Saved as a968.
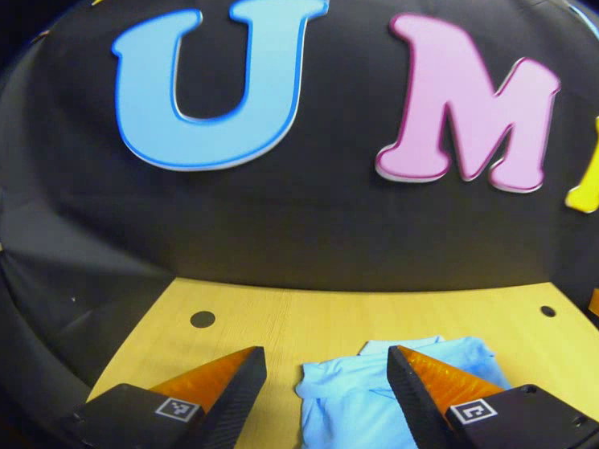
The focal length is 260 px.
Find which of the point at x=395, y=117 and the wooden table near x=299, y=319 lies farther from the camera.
The wooden table near x=299, y=319
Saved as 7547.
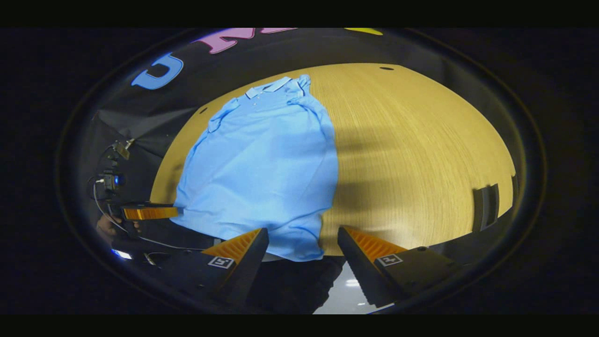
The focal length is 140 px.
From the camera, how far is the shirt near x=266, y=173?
22.0 cm
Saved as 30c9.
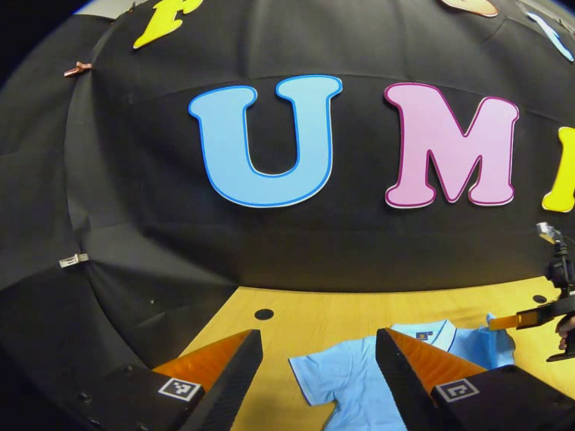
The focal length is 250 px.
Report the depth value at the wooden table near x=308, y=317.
58.6 cm
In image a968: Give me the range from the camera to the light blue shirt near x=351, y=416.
26.9 cm
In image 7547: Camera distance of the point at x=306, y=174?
20.3 cm
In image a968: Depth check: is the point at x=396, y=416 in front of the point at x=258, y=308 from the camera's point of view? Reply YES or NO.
YES
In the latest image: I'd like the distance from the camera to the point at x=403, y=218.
50.0 cm
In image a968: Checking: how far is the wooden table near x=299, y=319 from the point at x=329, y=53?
51.7 cm
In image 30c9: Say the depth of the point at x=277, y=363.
43.6 cm
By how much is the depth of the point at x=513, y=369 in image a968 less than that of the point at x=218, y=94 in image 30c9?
19.2 cm
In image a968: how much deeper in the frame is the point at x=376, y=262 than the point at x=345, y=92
16.9 cm
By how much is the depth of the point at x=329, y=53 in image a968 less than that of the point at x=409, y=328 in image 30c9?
20.0 cm
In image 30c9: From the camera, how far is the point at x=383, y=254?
55.4 cm
